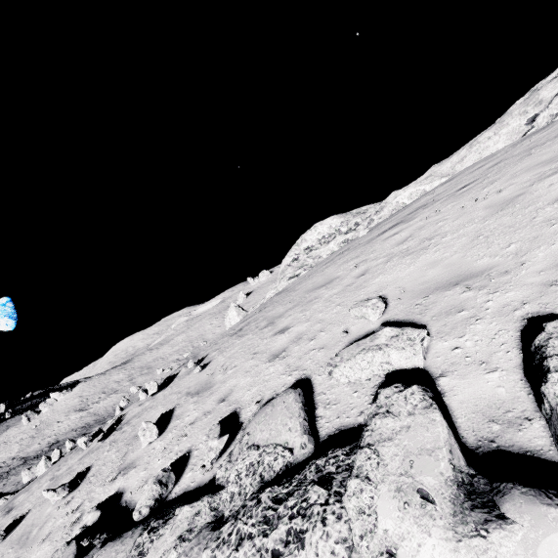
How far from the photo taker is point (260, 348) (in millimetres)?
7295

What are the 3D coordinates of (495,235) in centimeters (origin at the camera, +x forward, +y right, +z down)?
(526, 364, -72)

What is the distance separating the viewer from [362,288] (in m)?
6.76

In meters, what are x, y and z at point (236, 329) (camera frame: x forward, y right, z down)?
(10.79, -1.49, 1.79)

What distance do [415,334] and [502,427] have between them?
4.45ft

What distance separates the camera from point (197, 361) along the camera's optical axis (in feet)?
33.5

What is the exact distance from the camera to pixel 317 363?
5198 millimetres

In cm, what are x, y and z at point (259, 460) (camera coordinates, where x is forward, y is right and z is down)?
(350, -22, 208)

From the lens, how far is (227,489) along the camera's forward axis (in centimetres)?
348

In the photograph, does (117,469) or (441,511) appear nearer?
(441,511)

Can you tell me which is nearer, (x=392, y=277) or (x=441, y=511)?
(x=441, y=511)

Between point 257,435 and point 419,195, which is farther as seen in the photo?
point 419,195

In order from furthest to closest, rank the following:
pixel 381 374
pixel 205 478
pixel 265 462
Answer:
pixel 205 478 > pixel 381 374 > pixel 265 462

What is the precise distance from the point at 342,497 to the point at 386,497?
16.3 inches

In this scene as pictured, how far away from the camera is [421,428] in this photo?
2.52m

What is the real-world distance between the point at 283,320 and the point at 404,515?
6.12m

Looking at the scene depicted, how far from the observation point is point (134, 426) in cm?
803

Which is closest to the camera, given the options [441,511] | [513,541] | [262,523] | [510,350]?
[513,541]

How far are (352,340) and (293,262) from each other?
450 inches

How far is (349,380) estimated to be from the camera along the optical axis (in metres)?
3.97

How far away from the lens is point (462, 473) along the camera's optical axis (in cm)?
221

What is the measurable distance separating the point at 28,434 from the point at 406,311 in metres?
81.5

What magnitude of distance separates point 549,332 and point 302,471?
260 cm
